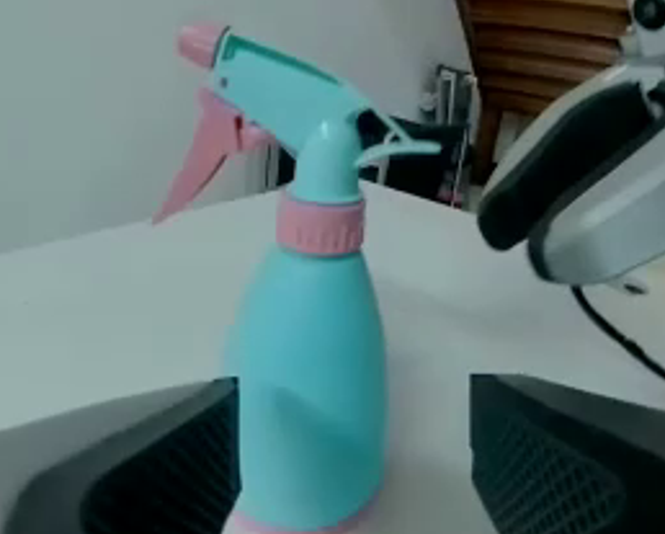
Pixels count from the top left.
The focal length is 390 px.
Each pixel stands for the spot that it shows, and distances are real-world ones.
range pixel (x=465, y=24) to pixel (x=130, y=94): 249.4 cm
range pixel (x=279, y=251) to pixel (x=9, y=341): 24.7 cm
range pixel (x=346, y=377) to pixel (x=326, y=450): 3.2 cm
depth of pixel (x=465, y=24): 240.0 cm
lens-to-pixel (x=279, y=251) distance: 13.7 cm
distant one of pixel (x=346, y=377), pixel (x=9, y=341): Pixel (x=9, y=341)
